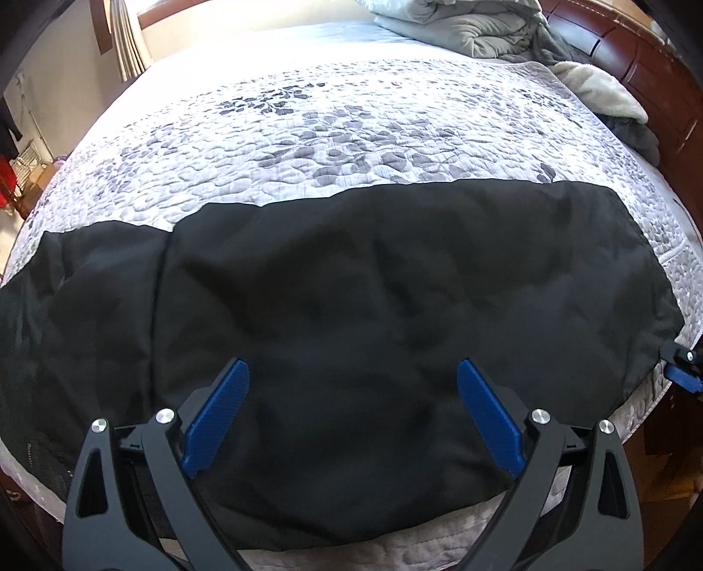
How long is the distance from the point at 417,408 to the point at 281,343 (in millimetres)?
75

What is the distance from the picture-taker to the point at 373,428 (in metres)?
0.115

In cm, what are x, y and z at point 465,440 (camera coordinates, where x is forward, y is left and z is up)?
(10.8, -5.4, -7.4)

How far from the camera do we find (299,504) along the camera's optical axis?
96 mm

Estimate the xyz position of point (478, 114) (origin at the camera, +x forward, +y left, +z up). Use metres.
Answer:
(0.310, -0.186, 0.260)

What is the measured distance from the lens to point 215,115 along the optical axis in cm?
32.5

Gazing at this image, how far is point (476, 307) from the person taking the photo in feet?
0.464

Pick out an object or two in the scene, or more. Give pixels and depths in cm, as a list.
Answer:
- pants (352,316): 14.1 cm
- quilt (352,123): 27.6 cm

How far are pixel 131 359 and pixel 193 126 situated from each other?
372 millimetres

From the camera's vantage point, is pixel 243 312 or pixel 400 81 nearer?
pixel 243 312

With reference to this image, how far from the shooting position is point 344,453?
4.33 inches

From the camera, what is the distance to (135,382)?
11.1 centimetres

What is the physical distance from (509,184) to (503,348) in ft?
0.438

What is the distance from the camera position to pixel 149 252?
0.492 feet

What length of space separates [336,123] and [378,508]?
1.156 ft

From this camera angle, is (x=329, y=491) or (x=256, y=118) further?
(x=256, y=118)

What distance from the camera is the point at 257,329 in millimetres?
133

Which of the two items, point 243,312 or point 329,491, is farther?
point 243,312
